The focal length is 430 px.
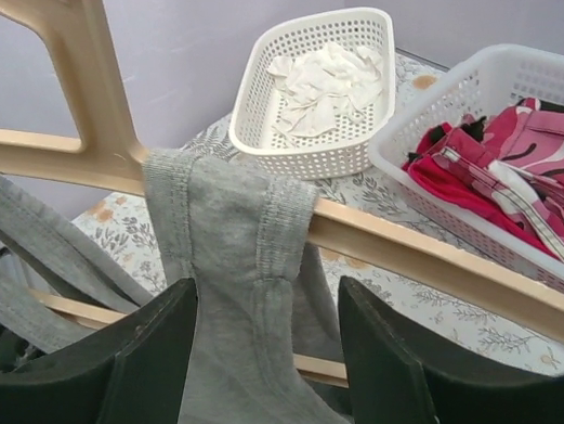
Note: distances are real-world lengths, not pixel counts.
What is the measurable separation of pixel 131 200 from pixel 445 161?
52.5 centimetres

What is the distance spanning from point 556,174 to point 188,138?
0.606 meters

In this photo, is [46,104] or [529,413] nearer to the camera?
[529,413]

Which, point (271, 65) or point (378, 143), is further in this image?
point (271, 65)

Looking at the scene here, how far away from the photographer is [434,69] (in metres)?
0.747

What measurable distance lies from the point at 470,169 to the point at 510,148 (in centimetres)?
18.5

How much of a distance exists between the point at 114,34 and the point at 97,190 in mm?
266

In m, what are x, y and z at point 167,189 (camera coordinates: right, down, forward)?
(-0.034, -0.007, 0.124)

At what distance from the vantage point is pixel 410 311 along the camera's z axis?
0.485 m

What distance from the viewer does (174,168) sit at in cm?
12.2

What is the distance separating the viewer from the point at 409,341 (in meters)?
0.088

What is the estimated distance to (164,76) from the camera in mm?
737

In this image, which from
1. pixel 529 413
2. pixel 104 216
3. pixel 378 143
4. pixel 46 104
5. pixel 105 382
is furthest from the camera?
pixel 104 216

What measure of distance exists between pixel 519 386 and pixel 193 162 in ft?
0.334

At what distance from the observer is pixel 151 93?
736 millimetres

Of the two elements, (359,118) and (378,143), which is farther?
(359,118)

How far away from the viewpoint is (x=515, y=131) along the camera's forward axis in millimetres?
550

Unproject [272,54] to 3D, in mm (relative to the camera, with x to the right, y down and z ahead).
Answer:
(-19, -290, 800)

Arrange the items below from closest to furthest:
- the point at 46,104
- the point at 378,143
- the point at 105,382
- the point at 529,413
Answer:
the point at 529,413, the point at 105,382, the point at 378,143, the point at 46,104

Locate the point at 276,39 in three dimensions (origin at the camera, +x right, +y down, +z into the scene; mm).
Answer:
(-11, -317, 797)

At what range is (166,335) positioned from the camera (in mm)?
105

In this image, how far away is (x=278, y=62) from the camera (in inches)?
31.62

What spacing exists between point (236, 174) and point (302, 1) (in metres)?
0.807
